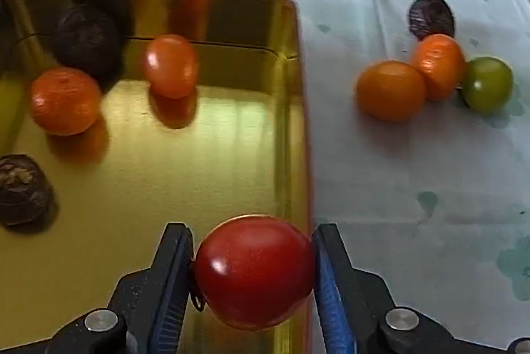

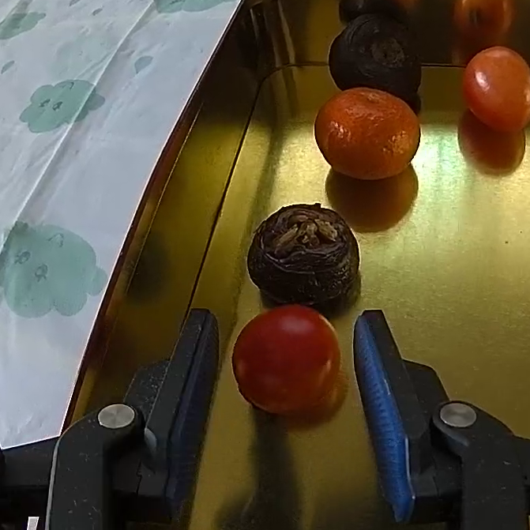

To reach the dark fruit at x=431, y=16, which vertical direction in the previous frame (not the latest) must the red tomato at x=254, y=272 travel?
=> up
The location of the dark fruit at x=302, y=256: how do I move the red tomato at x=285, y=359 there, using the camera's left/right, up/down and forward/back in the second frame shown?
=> right by 0.5 centimeters, up by 2.4 centimeters and forward by 2.7 centimeters
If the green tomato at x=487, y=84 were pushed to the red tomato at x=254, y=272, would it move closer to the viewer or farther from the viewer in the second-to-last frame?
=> closer
